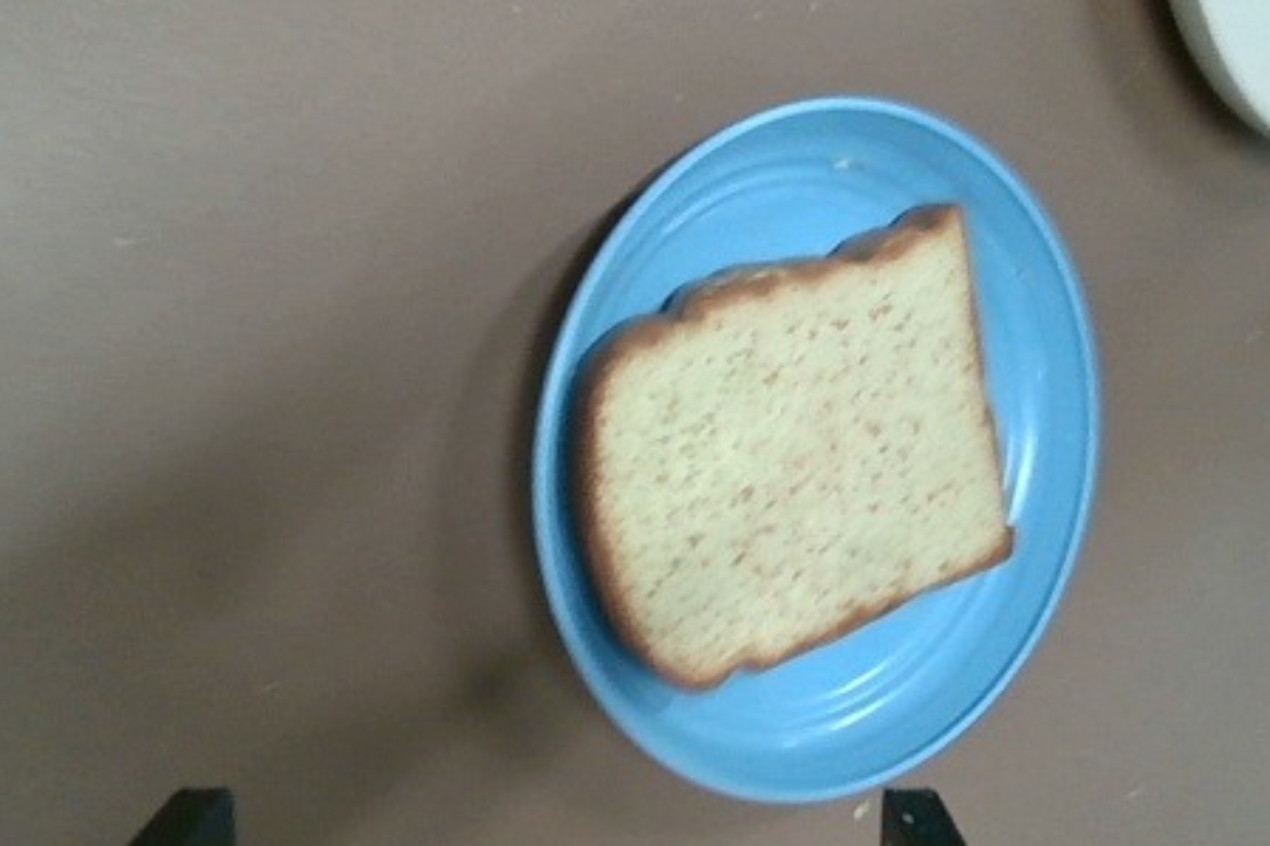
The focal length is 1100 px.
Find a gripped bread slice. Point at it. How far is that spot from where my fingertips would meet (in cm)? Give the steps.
Where the fingertips would meet: pixel (562, 811), depth ≈ 16.4 cm
Gripped bread slice: pixel (782, 434), depth ≈ 30.4 cm
Ahead = object depth − fingertip depth = 30.4 − 16.4 = 14.0 cm
Right of the fingertips ≈ 5.2 cm
Down from the fingertips ≈ -5.2 cm
Straight-line distance = √(ahead² + right² + down²) = √(14.0² + 5.2² + (-5.2)²) = 15.8 cm
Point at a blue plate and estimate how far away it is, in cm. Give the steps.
Location: (807, 174)
Edge pixels: (814, 100), (814, 799)
Size in pixels = 799 − 100 = 699 px
True size ≈ 19.8 cm
Distance = focal length × true size ÷ size in pixels = 1100 × 19.8 ÷ 699 = 31.2 cm
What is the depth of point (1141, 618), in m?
0.417
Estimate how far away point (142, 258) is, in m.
0.242
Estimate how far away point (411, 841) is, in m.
0.283
